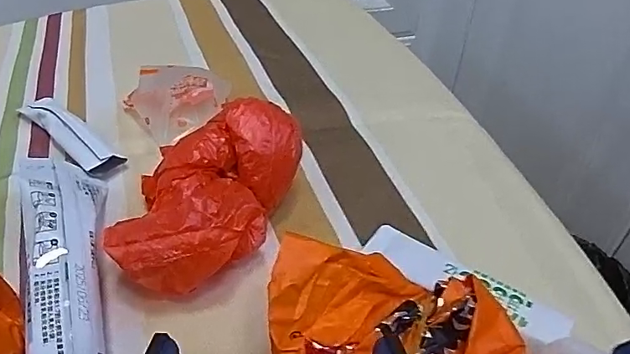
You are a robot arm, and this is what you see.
Does moving the red plastic bag at pixel <213, 187> to the image centre require increasing its x-coordinate?
Yes

On which side should I place a label so it stays clear of the red plastic bag at pixel <213, 187>, right or left?
Right

